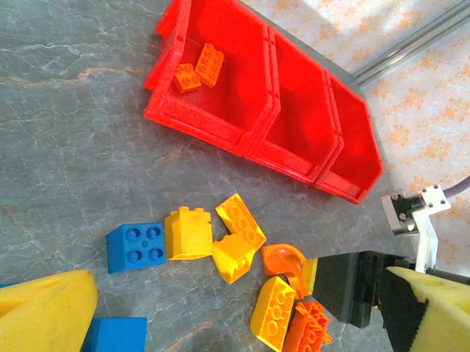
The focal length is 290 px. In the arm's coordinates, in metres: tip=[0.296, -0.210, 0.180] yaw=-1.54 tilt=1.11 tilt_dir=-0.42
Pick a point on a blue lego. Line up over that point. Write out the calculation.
Blue lego: at (110, 334)
Going straight down, the gripper lands at: (86, 308)
Offset right in the picture ≈ 0.010 m
Offset up in the picture ≈ -0.016 m
Picture right, in the arm's axes = (cos(yaw), sin(yaw)) = (cos(-1.54), sin(-1.54)) = (0.031, -1.000)
Picture up, in the arm's axes = (-sin(yaw), cos(yaw)) = (1.000, 0.031)
Move = offset right * picture right + offset up * picture up = 0.010 * (0.031, -1.000) + (-0.016) * (1.000, 0.031) = (-0.016, -0.010) m
Target = tip + move = (0.296, -0.210) + (-0.016, -0.010) = (0.280, -0.220) m
Length of the move = sqrt((-0.016)^2 + (-0.010)^2) = 0.019 m
Already lined up (within 0.02 m)? 0.019 < 0.02, so yes
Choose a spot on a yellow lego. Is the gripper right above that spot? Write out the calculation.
Yellow lego: at (275, 303)
Going straight down, the gripper lands at: (86, 308)
Offset right in the picture ≈ 0.176 m
Offset up in the picture ≈ 0.009 m
Picture right, in the arm's axes = (cos(yaw), sin(yaw)) = (cos(-1.54), sin(-1.54)) = (0.031, -1.000)
Picture up, in the arm's axes = (-sin(yaw), cos(yaw)) = (1.000, 0.031)
Move = offset right * picture right + offset up * picture up = 0.176 * (0.031, -1.000) + 0.009 * (1.000, 0.031) = (0.014, -0.176) m
Target = tip + move = (0.296, -0.210) + (0.014, -0.176) = (0.310, -0.386) m
Length of the move = sqrt(0.014^2 + (-0.176)^2) = 0.177 m
Lined up (within 0.02 m)? 0.177 >= 0.02, so no
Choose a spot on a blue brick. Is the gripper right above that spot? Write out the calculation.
Blue brick: at (136, 245)
Going straight down, the gripper lands at: (86, 308)
Offset right in the picture ≈ 0.015 m
Offset up in the picture ≈ 0.041 m
Picture right, in the arm's axes = (cos(yaw), sin(yaw)) = (cos(-1.54), sin(-1.54)) = (0.031, -1.000)
Picture up, in the arm's axes = (-sin(yaw), cos(yaw)) = (1.000, 0.031)
Move = offset right * picture right + offset up * picture up = 0.015 * (0.031, -1.000) + 0.041 * (1.000, 0.031) = (0.041, -0.014) m
Target = tip + move = (0.296, -0.210) + (0.041, -0.014) = (0.337, -0.224) m
Length of the move = sqrt(0.041^2 + (-0.014)^2) = 0.043 m
Lined up (within 0.02 m)? 0.043 >= 0.02, so no
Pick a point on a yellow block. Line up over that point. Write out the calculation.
Yellow block: at (232, 253)
Going straight down, the gripper lands at: (86, 308)
Offset right in the picture ≈ 0.115 m
Offset up in the picture ≈ 0.051 m
Picture right, in the arm's axes = (cos(yaw), sin(yaw)) = (cos(-1.54), sin(-1.54)) = (0.031, -1.000)
Picture up, in the arm's axes = (-sin(yaw), cos(yaw)) = (1.000, 0.031)
Move = offset right * picture right + offset up * picture up = 0.115 * (0.031, -1.000) + 0.051 * (1.000, 0.031) = (0.055, -0.113) m
Target = tip + move = (0.296, -0.210) + (0.055, -0.113) = (0.351, -0.323) m
Length of the move = sqrt(0.055^2 + (-0.113)^2) = 0.126 m
Already lined up (within 0.02 m)? 0.126 >= 0.02, so no
